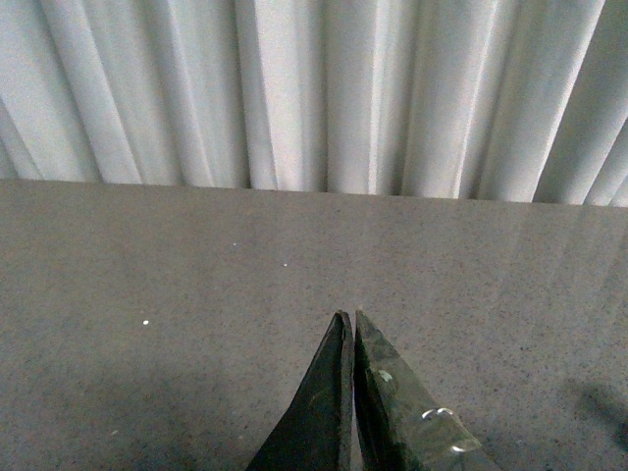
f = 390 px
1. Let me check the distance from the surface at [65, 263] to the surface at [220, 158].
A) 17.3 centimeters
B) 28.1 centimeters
B) 28.1 centimeters
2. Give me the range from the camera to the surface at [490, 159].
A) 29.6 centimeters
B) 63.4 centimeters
B) 63.4 centimeters
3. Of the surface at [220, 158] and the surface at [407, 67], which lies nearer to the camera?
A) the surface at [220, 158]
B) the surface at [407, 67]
B) the surface at [407, 67]
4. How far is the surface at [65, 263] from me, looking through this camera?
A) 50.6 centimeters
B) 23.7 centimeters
A) 50.6 centimeters
